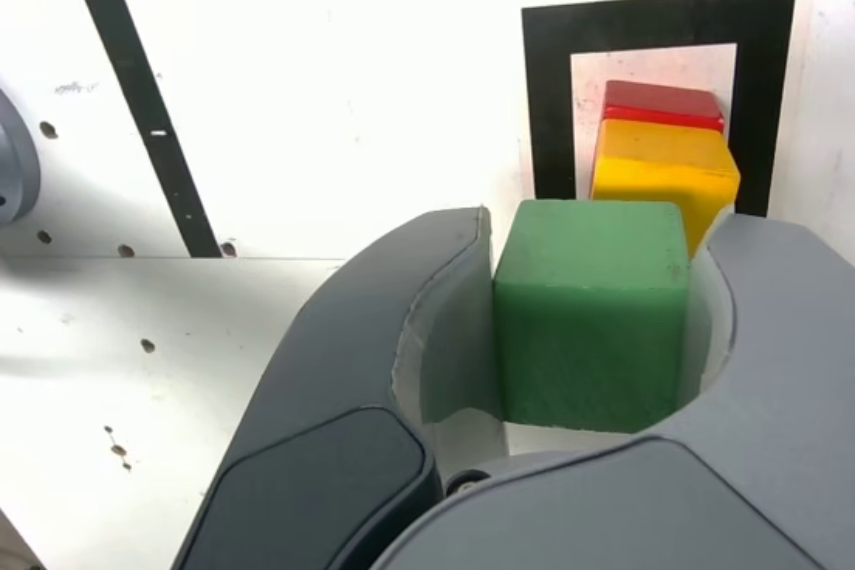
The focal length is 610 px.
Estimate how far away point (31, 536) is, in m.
0.518
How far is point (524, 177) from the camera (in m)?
0.264
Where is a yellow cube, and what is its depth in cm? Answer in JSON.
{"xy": [676, 164], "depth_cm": 16.8}
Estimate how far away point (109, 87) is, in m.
0.280
